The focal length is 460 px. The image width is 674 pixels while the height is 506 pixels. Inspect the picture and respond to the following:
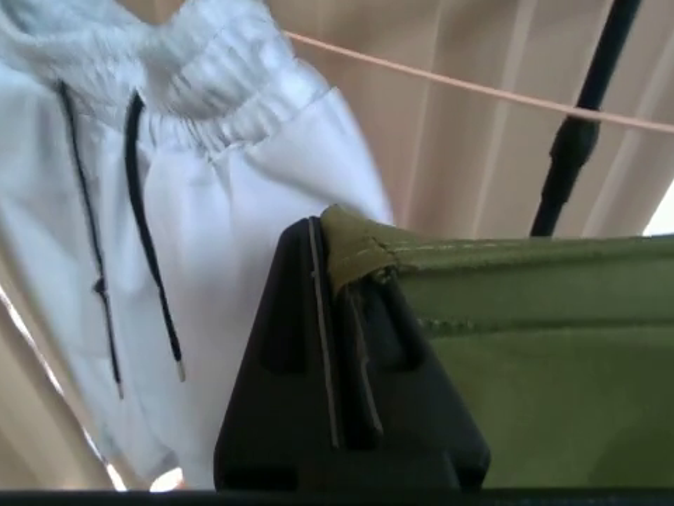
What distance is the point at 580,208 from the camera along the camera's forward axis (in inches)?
37.93

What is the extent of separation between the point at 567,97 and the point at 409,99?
11.99 inches

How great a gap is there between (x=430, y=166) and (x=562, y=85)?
24.6cm

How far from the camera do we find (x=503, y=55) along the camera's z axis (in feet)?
2.157

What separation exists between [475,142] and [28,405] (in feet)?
2.577

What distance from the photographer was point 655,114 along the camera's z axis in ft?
2.842

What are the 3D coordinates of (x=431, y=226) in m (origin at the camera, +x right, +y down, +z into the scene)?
(0.156, -0.044, 0.789)

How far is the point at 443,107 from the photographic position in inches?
26.01

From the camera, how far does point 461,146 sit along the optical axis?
2.344ft

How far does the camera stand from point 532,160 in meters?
0.811

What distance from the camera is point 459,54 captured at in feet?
2.058

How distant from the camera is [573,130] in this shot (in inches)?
15.68

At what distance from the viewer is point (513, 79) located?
2.260 ft

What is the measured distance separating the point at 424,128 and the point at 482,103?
0.326ft

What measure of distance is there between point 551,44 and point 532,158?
0.608 ft

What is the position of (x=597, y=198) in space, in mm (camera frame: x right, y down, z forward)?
(517, -108, 966)

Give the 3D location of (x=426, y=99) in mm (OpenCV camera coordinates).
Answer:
(119, -211, 638)

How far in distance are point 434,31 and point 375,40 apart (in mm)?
86
